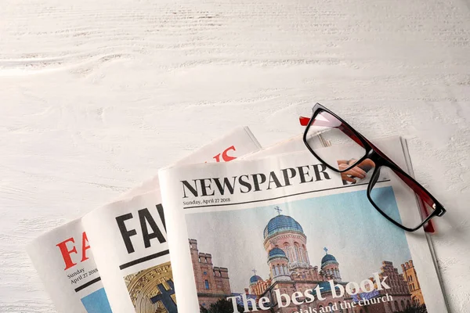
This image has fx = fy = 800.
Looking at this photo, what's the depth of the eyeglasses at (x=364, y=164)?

approximately 27.1 in

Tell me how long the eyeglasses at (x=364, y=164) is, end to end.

approximately 5.8 in

